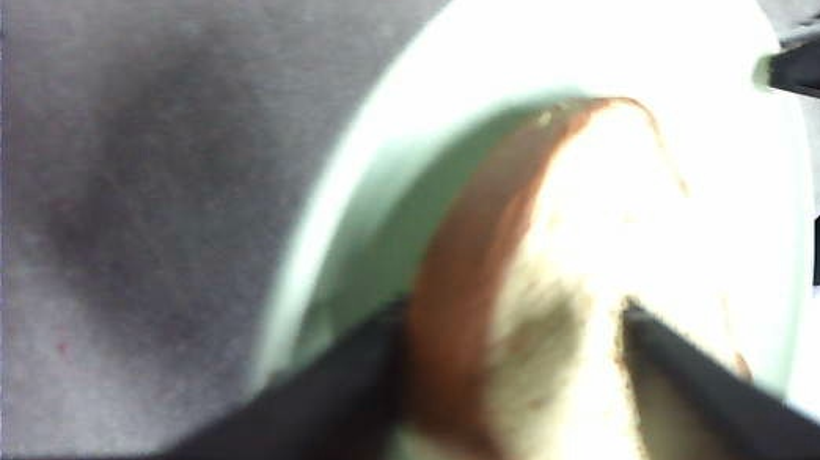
From fingertips to the plate at column 629, row 16, what's the distance (m)?

0.082

move needed by the fingertips to reach the bread at column 582, row 251, gripper frame
(Unit: m)

0.012 to the right; 0.014 up; 0.002 back

